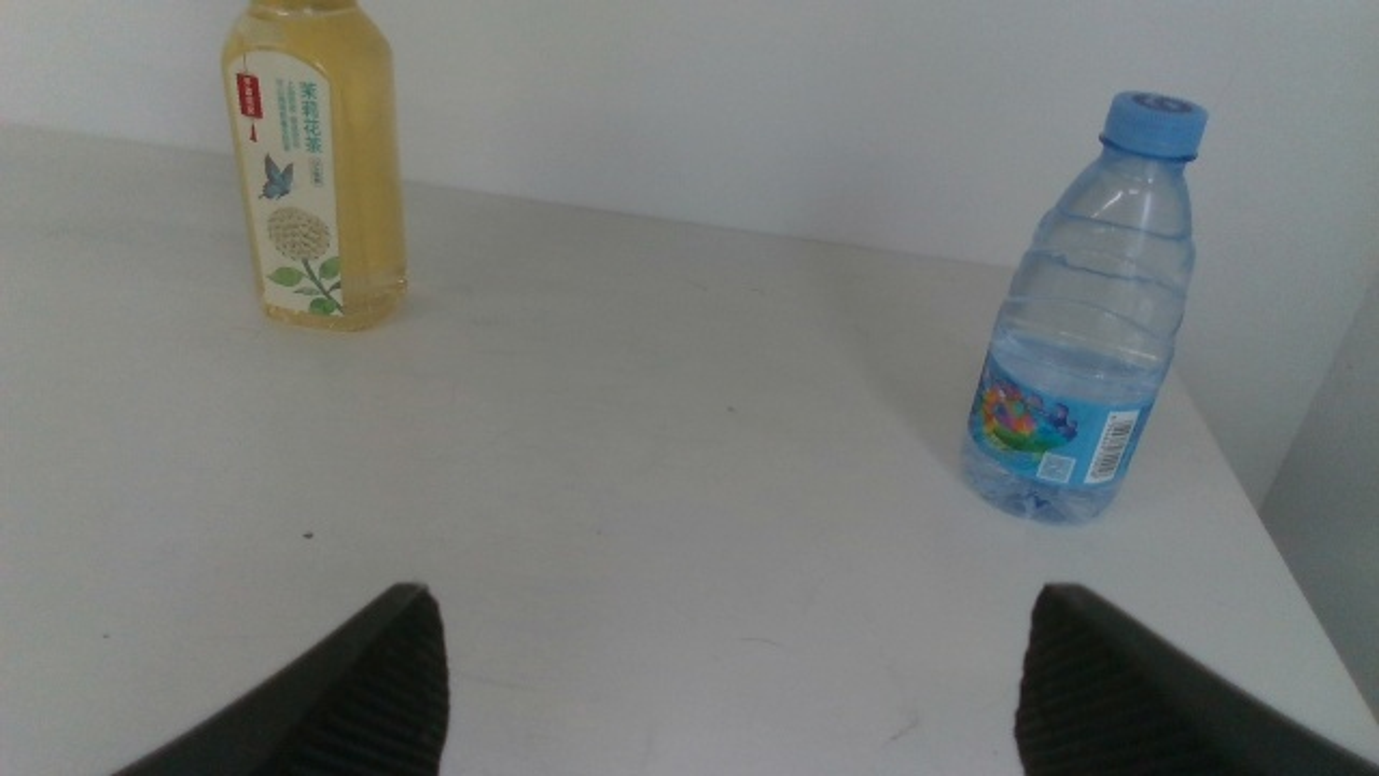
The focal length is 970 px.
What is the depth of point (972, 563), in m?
0.377
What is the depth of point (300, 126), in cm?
40.6
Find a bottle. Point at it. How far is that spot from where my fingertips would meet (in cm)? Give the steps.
Where the fingertips would meet: at (742, 648), depth ≈ 11.9 cm
Bottle: at (1080, 354), depth ≈ 36.1 cm
Forward = object depth − fingertip depth = 36.1 − 11.9 = 24.2 cm
Right of the fingertips ≈ 13.8 cm
Down from the fingertips ≈ -4.4 cm
Straight-line distance = √(forward² + right² + down²) = √(24.2² + 13.8² + (-4.4)²) = 28.2 cm
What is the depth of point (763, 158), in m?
0.612
